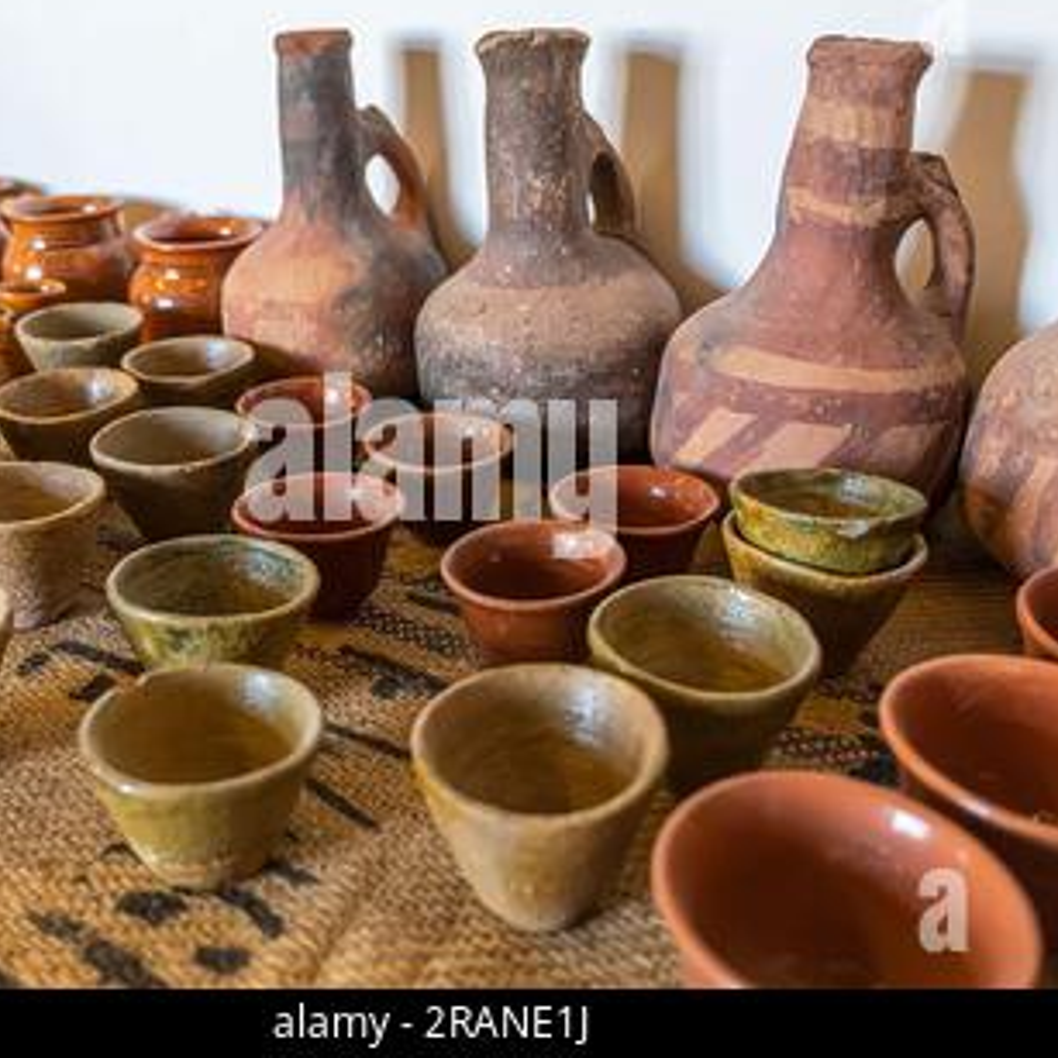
When you look at this picture and think about how far things are from the camera, which would you say is nearer, pixel x=332, y=267 or pixel x=842, y=587?
(A) pixel x=332, y=267
(B) pixel x=842, y=587
=> B
is pixel x=549, y=80 more distant from the lens than pixel x=839, y=628
(A) Yes
(B) No
=> A
Need depth of the narrow-necked clay jug at x=835, y=301 from the camera.
(A) 43.1 cm
(B) 66.1 cm
(C) 101.4 cm
(D) 155.5 cm
=> C
